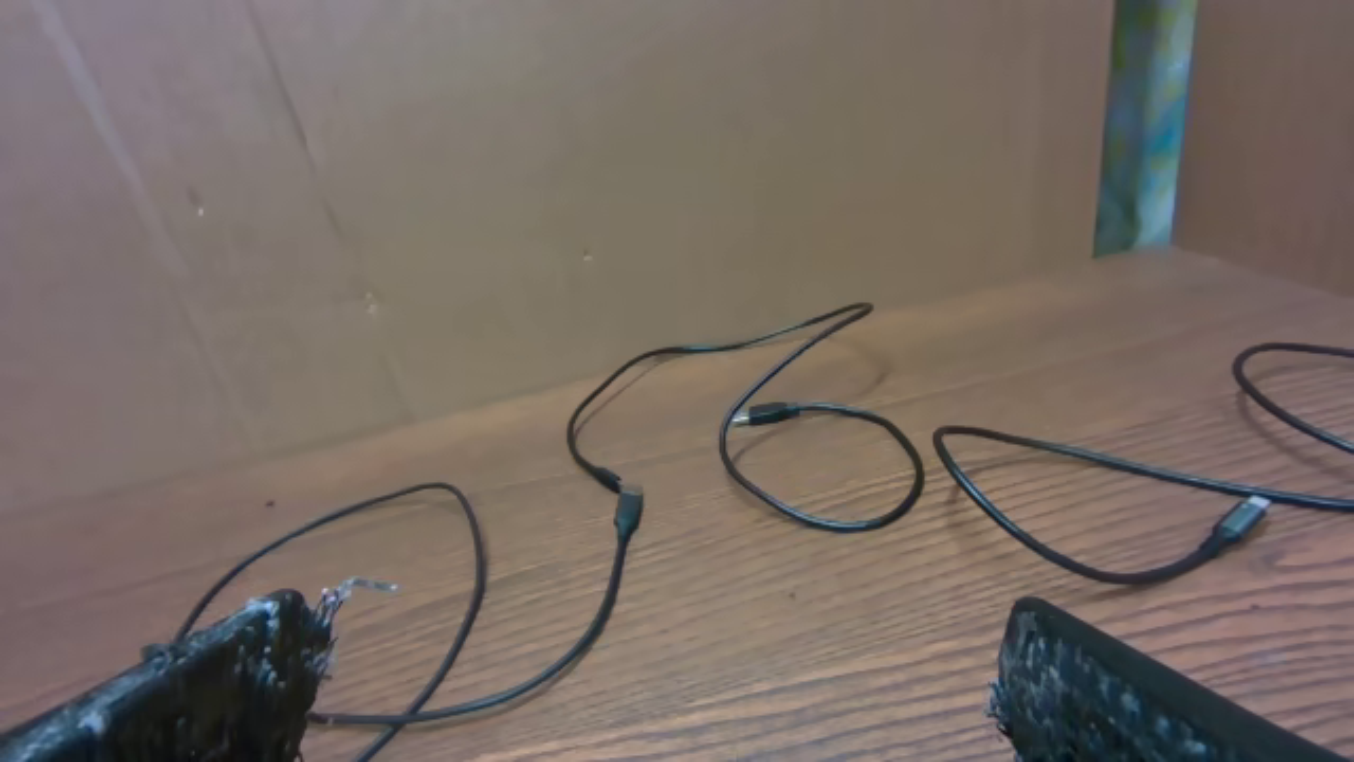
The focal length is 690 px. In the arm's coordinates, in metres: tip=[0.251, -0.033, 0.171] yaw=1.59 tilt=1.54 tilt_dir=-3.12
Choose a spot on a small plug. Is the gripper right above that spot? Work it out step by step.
Small plug: pixel (764, 413)
Going straight down, the gripper lands: below the image
Gap right in the image ≈ 0.030 m
Gap up in the image ≈ 0.371 m
Image right, in the arm's axes = (cos(yaw), sin(yaw)) = (cos(1.59), sin(1.59)) = (-0.019, 1.000)
Image up, in the arm's axes = (-sin(yaw), cos(yaw)) = (-1.000, -0.019)
Move = gap right * image right + gap up * image up = 0.030 * (-0.019, 1.000) + 0.371 * (-1.000, -0.019) = (-0.372, 0.023) m
Target = tip + move = (0.251, -0.033) + (-0.372, 0.023) = (-0.121, -0.010) m
Distance to move = sqrt((-0.372)^2 + 0.023^2) = 0.373 m
Lined up (within 0.02 m)? 0.373 >= 0.02, so no
